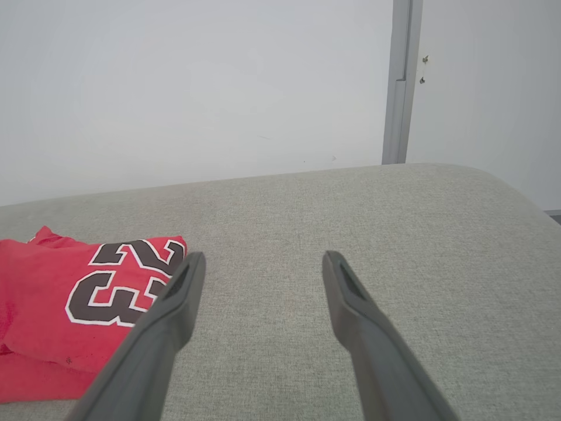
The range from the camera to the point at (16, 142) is 62 cm.
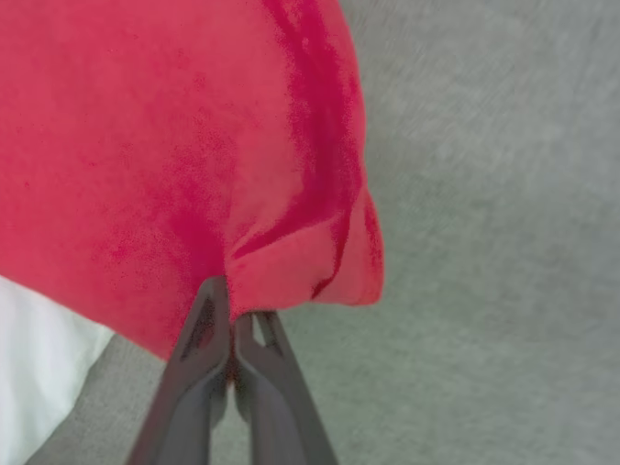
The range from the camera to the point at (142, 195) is 13 cm.
